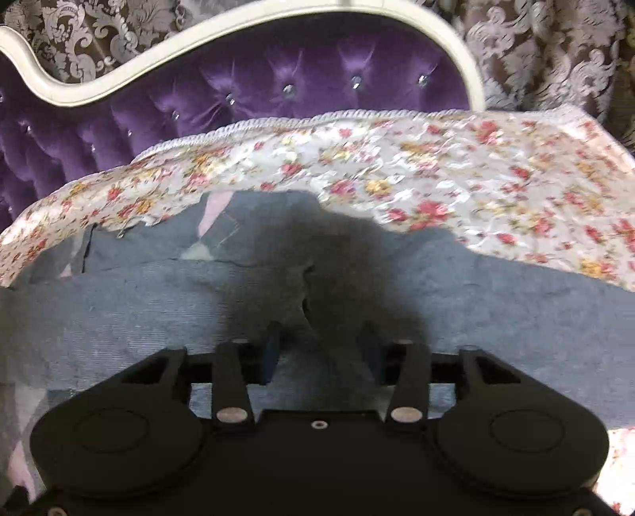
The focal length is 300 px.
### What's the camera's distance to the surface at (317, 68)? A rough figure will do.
35 cm

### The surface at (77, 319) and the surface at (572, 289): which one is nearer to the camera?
the surface at (572, 289)

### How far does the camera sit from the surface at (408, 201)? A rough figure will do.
24 cm

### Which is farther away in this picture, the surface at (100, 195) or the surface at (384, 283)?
the surface at (100, 195)

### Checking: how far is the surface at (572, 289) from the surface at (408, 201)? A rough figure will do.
15 cm

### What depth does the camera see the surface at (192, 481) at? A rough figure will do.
4 cm

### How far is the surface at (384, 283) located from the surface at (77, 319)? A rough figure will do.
25 cm

